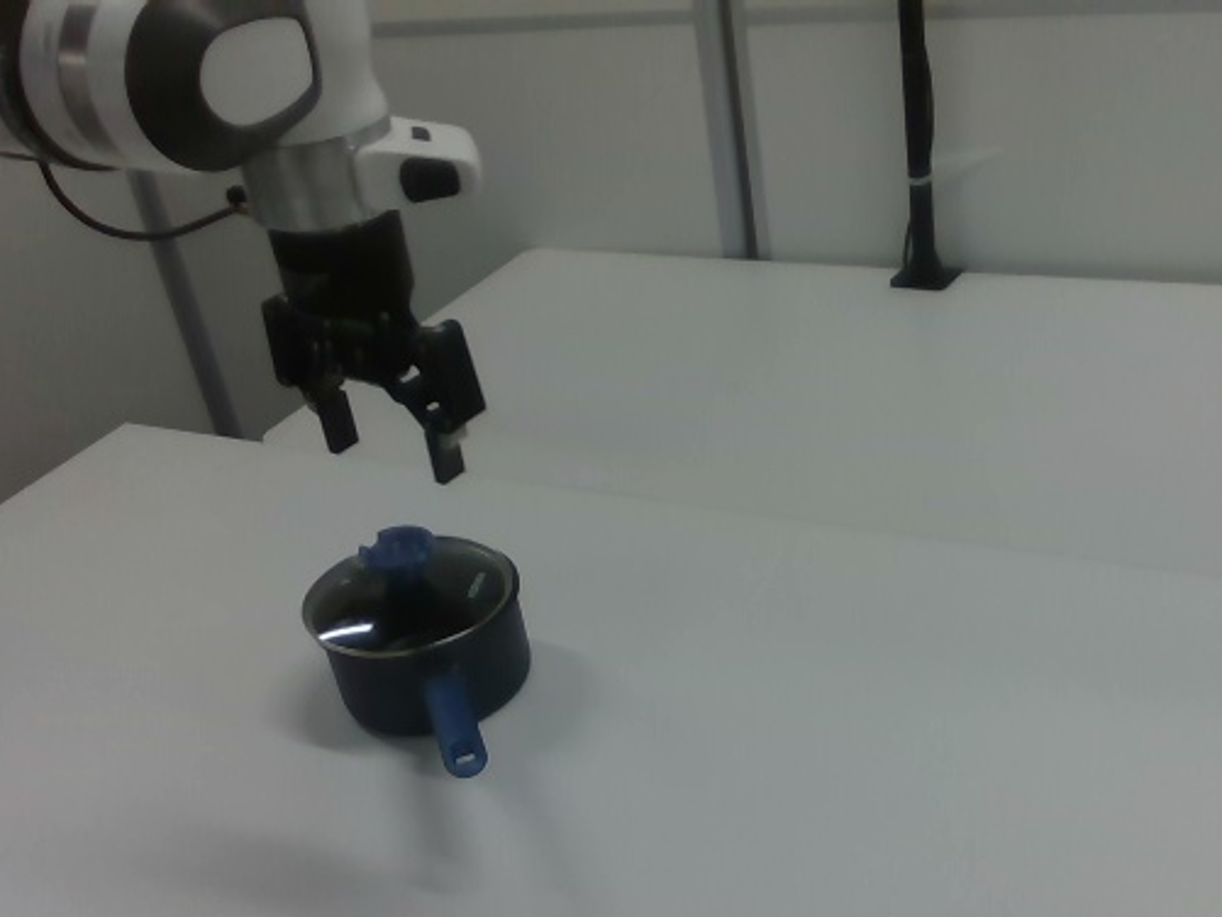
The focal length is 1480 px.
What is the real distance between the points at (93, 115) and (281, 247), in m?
0.146
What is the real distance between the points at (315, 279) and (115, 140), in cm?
14.7
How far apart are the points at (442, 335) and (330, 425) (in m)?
0.136
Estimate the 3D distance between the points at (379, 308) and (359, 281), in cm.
2.0
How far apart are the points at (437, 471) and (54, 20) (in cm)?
32.1
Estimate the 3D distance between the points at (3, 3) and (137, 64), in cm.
9.9
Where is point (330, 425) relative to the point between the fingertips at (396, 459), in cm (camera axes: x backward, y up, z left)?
-0.4, 2.2, 4.3
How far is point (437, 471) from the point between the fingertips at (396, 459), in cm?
5.0
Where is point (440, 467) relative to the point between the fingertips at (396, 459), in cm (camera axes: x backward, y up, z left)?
3.7, -0.8, -3.5
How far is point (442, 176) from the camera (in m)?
0.823
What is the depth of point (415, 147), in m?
0.815
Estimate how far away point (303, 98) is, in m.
0.742
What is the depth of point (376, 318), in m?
0.865
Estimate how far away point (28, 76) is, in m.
0.710
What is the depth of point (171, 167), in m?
0.719
